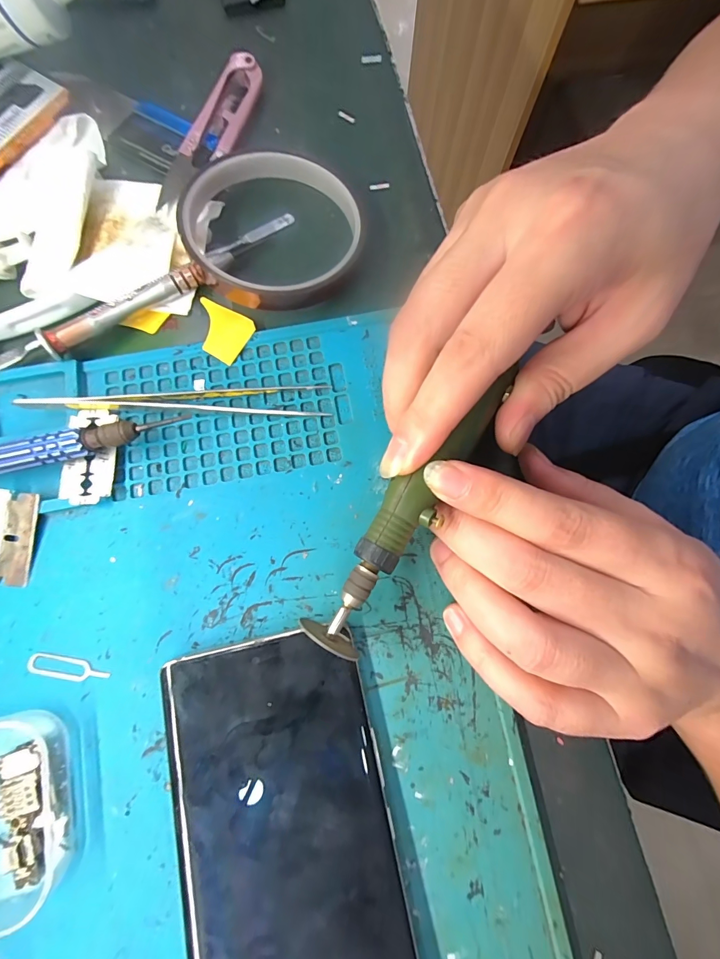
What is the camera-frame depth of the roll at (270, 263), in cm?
17.6
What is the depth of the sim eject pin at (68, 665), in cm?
14.6
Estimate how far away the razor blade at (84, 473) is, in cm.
16.0
